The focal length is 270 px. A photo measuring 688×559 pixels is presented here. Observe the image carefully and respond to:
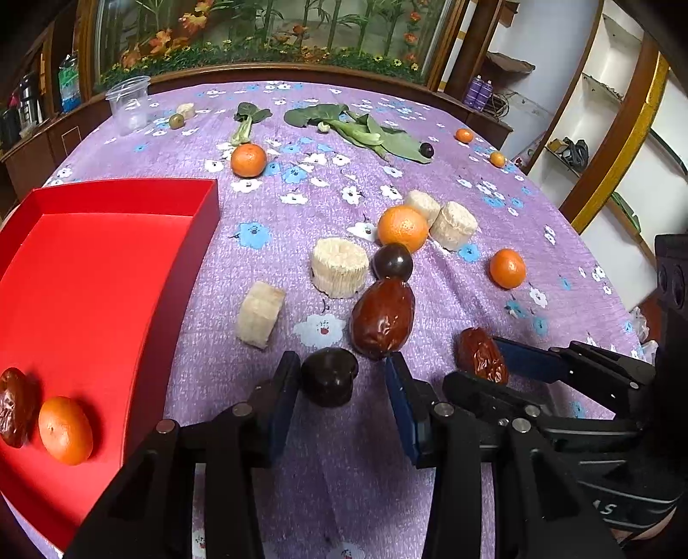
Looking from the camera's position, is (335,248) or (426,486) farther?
(335,248)

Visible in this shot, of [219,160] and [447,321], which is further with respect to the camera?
[219,160]

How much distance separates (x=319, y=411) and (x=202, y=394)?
0.189 ft

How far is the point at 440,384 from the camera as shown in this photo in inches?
5.31

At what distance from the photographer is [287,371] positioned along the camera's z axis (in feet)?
0.333

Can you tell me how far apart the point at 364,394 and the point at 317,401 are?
27 mm

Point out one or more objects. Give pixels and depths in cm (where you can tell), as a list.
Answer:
- orange (66, 430)
- clear plastic cup (129, 103)
- larger red date (383, 318): 12.5 cm
- dark round fruit (329, 377): 10.7 cm
- red tray (103, 275)

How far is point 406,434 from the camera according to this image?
0.075 m

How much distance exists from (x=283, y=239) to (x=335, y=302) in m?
0.061

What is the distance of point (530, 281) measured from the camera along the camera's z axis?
0.216m

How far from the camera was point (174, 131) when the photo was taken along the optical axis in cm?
25.9

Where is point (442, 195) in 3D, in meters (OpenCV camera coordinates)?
(0.108, -0.103, 0.262)

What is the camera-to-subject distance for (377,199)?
21.7 centimetres

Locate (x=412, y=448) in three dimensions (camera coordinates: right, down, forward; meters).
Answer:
(0.021, 0.048, 0.068)

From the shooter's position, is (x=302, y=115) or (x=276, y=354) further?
(x=302, y=115)

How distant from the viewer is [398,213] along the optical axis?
0.170 m

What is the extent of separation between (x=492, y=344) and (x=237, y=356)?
142 millimetres

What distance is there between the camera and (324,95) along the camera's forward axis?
0.435m
